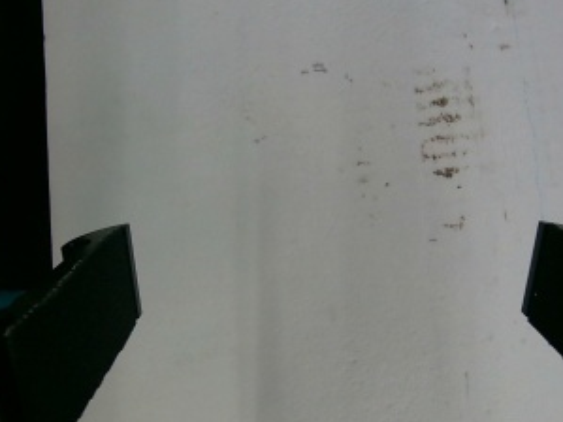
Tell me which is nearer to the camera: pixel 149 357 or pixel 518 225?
pixel 149 357

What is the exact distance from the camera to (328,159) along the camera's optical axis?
0.827 feet

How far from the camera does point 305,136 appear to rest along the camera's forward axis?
252 millimetres

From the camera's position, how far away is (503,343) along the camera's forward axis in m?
0.253

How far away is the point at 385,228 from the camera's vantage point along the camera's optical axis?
0.251m

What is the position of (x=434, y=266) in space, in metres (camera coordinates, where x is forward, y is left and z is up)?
(0.252, -0.094, -0.034)

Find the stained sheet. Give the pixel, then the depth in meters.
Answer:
(311,270), 0.245 meters

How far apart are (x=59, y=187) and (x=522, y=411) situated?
0.311m

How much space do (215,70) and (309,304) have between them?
152mm

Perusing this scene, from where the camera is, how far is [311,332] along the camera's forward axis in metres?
0.242

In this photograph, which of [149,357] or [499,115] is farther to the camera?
[499,115]

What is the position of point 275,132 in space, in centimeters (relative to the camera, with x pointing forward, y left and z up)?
(25.1, 0.3, 4.8)

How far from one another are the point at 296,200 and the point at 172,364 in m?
0.119

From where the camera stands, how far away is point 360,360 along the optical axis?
9.58 inches

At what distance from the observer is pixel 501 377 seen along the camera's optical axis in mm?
251

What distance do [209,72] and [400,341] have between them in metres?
0.200

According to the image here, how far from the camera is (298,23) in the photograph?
25.7 cm

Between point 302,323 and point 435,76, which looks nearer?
point 302,323
